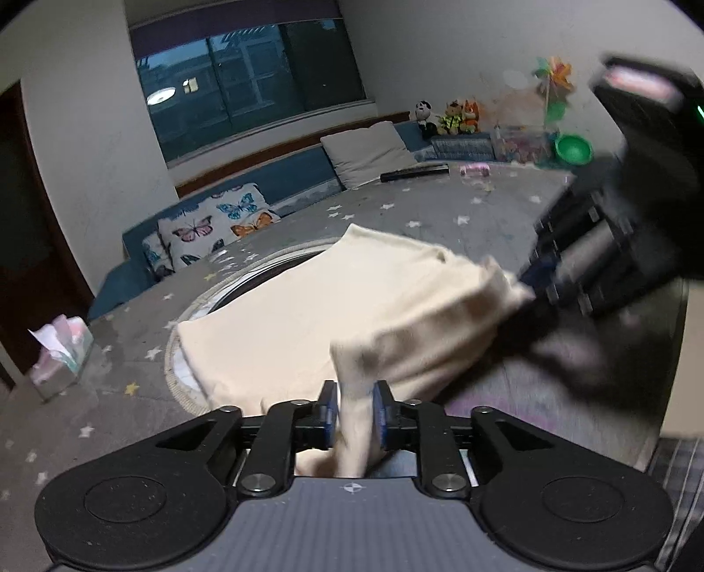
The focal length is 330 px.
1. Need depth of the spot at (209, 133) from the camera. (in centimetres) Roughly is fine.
I'd estimate 215cm.
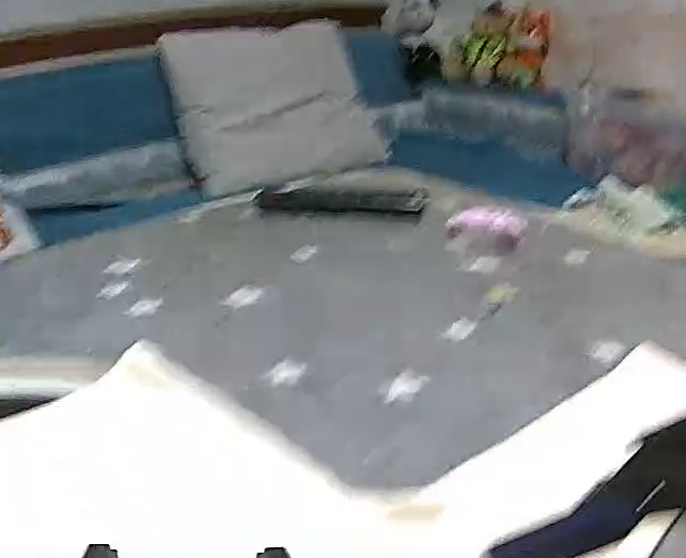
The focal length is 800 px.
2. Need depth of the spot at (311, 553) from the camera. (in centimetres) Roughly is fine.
I'd estimate 29cm.
